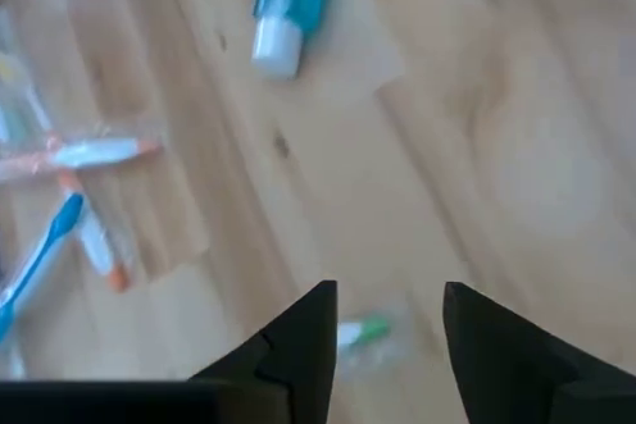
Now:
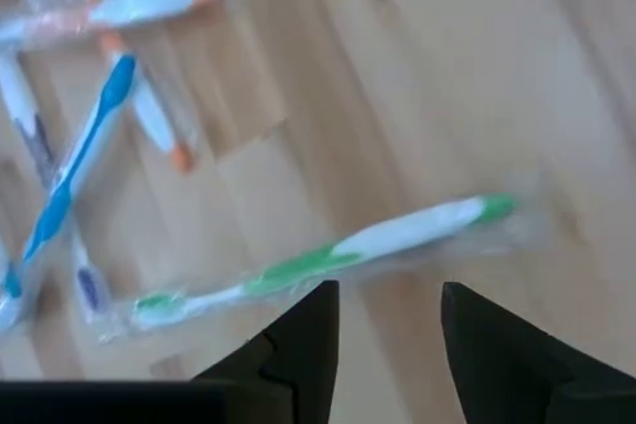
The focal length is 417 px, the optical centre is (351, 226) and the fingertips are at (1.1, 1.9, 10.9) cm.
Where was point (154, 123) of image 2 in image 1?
[97, 250]
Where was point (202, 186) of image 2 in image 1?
[134, 304]
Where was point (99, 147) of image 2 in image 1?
[45, 269]
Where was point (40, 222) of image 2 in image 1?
out of view
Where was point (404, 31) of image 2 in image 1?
[303, 181]
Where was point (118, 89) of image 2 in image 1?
[67, 220]
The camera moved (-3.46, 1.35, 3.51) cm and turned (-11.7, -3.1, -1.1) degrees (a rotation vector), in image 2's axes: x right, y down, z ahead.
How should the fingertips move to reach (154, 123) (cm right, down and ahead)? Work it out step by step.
In image 1: (97, 250)
Lens distortion: small
Without the rotation = (97, 250) rotated by (11.7, 3.1, 1.1) degrees = (125, 160)
Shift in y = 160 − 123 = 37 px
Pixels from centre = 160 − 226 = -66 px
Depth = (focal length × move down − pixels from centre × move ahead) ÷ shift = (417 × 1.35 − (-66) × 3.51) ÷ 37 = (562.95 − (-231.66)) ÷ 37 = 794.61 ÷ 37 = 21.5 cm
Right of the camera ≈ -10.3 cm
Down from the camera ≈ -5.4 cm
From the fingertips = (right, down, depth) − fingertips = (-10.3, -5.4, 21.5) − (1.1, 1.9, 10.9) = (-11.4, -7.3, 10.6) cm
If I closed now, would that point be between the fingertips? no
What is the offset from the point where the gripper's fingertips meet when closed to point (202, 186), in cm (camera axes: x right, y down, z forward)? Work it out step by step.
In image 1: (134, 304)
Lens distortion: small
Without the rotation = (134, 304) rotated by (11.7, 3.1, 1.1) degrees = (164, 213)
Shift in x = 164 − 202 = -38 px
Pixels from centre = 164 − 351 = -187 px
Depth = (focal length × move right − pixels from centre × move ahead) ÷ shift = (417 × (-3.46) − (-187) × 3.51) ÷ (-38) = (-1442.82 − (-656.37)) ÷ (-38) = -786.45 ÷ (-38) = 20.7 cm
Right of the camera = (x − centre x) × depth ÷ focal length = (202 − 351) × 20.7 ÷ 417 = -7.4 cm
Down from the camera = (y − centre y) × depth ÷ focal length = (186 − 226) × 20.7 ÷ 417 = -2.0 cm
From the fingertips = (right, down, depth) − fingertips = (-7.4, -2.0, 20.7) − (1.1, 1.9, 10.9) = (-8.5, -3.9, 9.8) cm
If I closed now, would that point be between the fingertips? no
